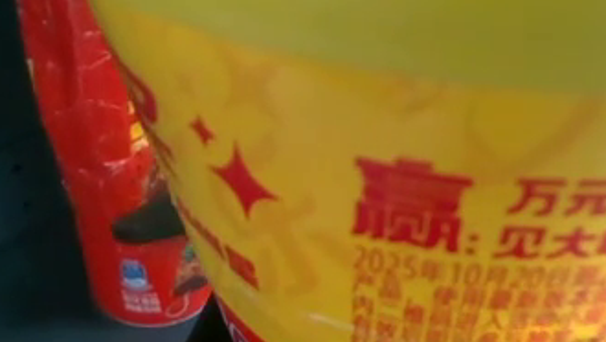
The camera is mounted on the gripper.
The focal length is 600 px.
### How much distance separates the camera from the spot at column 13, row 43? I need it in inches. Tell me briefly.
The z-distance from the camera to the spot at column 13, row 43 is 11.3in.

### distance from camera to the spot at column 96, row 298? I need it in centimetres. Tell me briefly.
From the viewpoint of this photo, the spot at column 96, row 298 is 28.8cm away.

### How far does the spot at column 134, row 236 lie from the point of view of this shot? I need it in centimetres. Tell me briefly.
Seen from the camera, the spot at column 134, row 236 lies at a depth of 24.6cm.

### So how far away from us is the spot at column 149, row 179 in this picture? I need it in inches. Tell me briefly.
In this image, the depth of the spot at column 149, row 179 is roughly 9.2in.

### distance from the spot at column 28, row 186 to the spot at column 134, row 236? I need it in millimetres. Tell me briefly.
The spot at column 28, row 186 and the spot at column 134, row 236 are 110mm apart.

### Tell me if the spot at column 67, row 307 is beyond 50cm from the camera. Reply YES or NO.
NO

